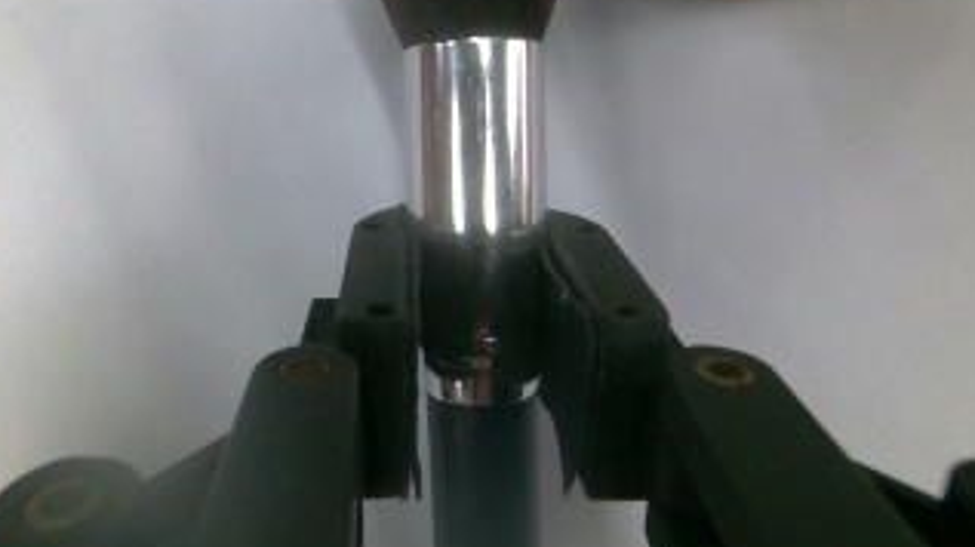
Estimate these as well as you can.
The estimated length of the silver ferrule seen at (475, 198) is 2.5cm.
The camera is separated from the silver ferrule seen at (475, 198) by 8.5cm.
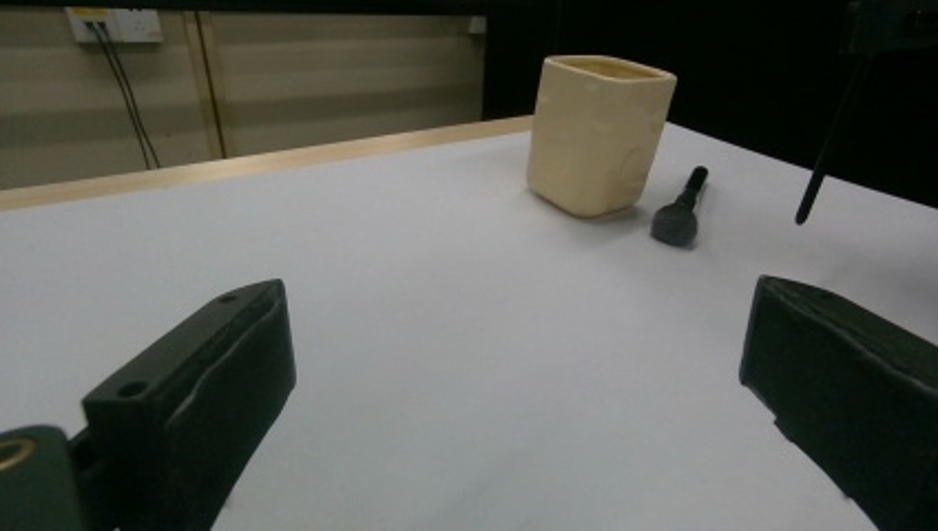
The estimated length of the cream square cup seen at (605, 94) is 13.4cm.
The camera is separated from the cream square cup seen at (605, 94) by 32.7cm.
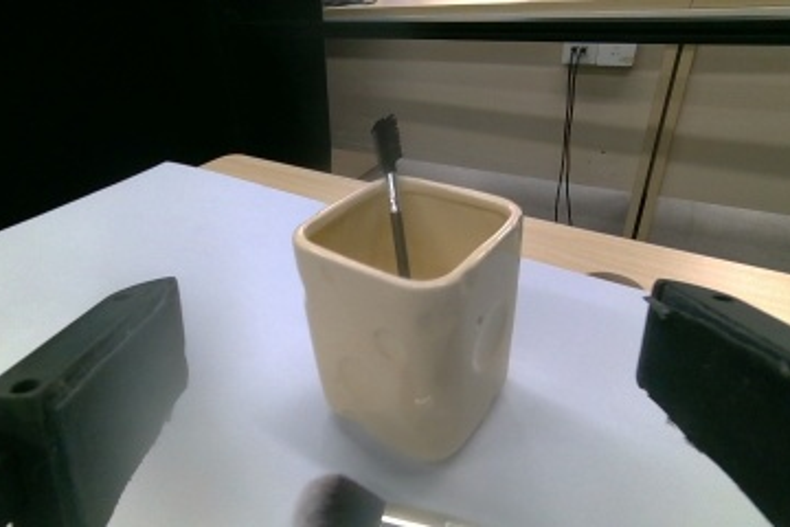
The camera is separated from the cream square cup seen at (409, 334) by 17.9cm.
